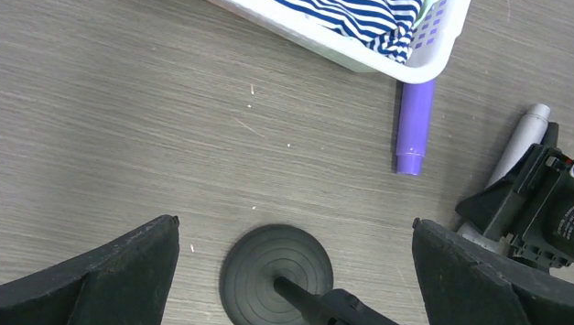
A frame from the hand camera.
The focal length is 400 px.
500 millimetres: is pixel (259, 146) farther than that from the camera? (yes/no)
No.

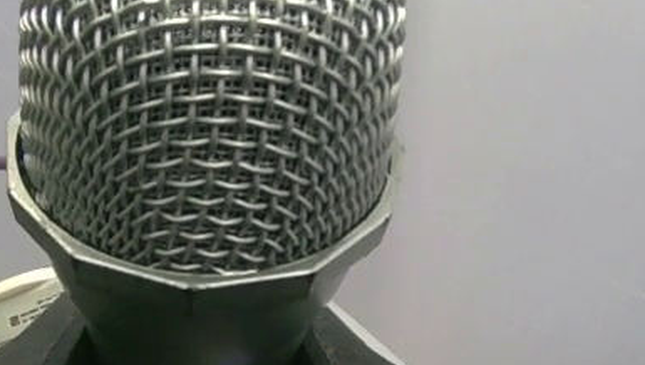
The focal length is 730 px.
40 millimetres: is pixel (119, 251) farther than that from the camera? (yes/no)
Yes.

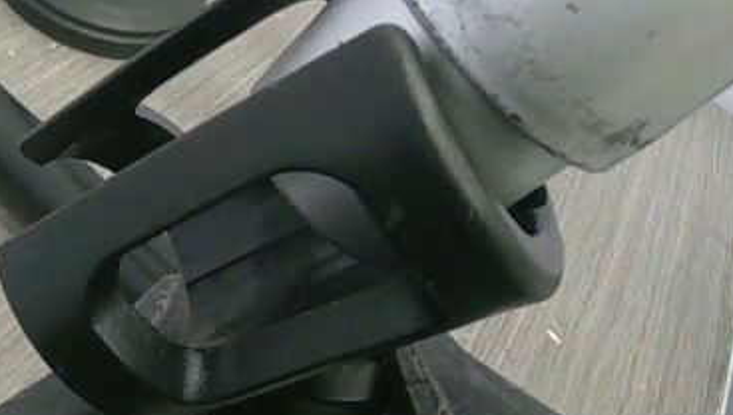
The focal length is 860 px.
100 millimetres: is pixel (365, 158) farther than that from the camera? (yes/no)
No.

